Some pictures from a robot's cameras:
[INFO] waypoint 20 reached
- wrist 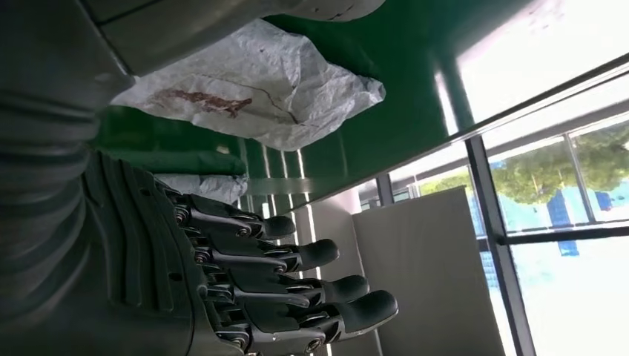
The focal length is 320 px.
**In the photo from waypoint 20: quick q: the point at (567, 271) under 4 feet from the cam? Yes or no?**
no

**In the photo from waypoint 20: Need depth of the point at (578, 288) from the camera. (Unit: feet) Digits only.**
6.6

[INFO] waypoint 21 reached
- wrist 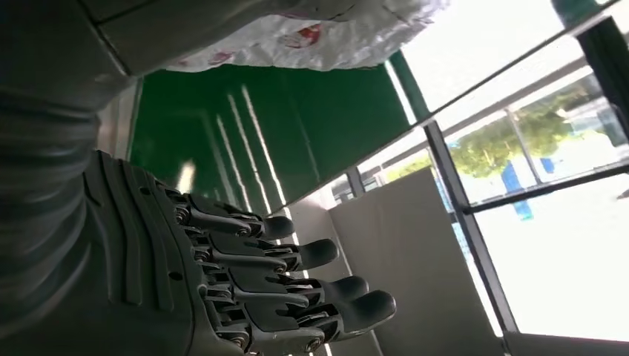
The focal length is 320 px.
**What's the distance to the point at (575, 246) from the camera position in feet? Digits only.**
7.0

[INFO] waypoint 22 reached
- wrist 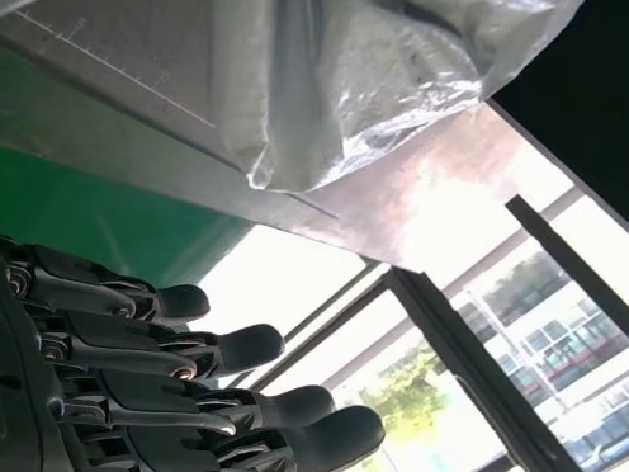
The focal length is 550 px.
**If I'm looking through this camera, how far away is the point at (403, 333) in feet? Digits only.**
9.0

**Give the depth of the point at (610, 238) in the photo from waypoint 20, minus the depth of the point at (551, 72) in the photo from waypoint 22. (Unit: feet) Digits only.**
5.0

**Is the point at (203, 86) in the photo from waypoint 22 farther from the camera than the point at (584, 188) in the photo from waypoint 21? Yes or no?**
no

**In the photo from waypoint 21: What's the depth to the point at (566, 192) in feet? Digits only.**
7.1

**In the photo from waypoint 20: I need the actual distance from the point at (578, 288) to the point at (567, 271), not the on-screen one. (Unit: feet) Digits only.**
0.4

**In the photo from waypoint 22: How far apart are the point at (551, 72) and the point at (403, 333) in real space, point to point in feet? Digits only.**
8.0

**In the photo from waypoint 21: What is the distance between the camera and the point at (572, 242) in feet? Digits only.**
7.0

